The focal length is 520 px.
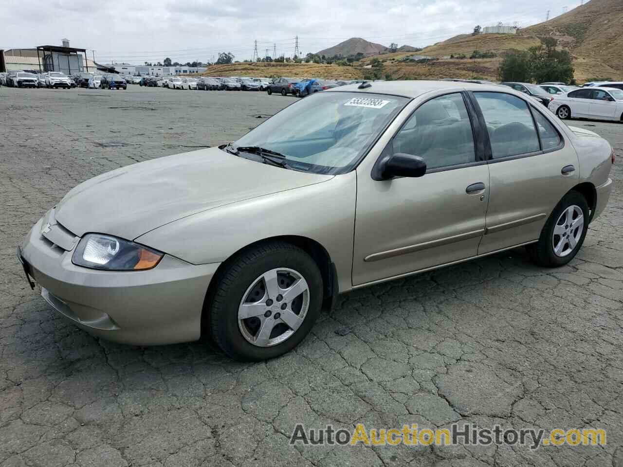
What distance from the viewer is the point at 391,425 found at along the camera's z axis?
8.42 ft

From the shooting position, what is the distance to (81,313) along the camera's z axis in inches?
107

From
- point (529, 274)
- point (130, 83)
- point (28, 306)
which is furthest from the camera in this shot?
point (130, 83)

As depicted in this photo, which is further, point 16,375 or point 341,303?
point 341,303

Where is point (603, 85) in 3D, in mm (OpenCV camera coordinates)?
(14090, -7157, 24891)

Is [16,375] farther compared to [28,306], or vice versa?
[28,306]

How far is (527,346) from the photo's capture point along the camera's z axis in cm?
335

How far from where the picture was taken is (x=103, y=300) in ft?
8.57

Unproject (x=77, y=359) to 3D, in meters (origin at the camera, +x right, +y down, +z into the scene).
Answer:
(-1.39, 0.75, 3.07)

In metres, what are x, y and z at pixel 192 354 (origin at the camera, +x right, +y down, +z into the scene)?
(-0.74, 0.75, 3.18)

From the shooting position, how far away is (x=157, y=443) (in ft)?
7.88

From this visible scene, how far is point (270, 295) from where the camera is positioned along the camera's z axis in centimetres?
293

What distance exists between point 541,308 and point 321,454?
2.32 m

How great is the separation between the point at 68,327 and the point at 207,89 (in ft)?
194

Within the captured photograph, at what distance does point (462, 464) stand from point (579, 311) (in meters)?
2.06

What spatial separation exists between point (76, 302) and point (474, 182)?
8.89ft

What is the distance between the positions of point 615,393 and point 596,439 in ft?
1.55

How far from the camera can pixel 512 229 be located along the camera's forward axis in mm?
4113

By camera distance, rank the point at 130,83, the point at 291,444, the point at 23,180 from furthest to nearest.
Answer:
the point at 130,83 → the point at 23,180 → the point at 291,444

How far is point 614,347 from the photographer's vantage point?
335cm

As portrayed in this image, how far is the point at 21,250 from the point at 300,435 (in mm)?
2057

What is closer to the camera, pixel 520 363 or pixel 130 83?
pixel 520 363

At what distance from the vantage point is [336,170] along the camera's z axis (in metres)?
3.25
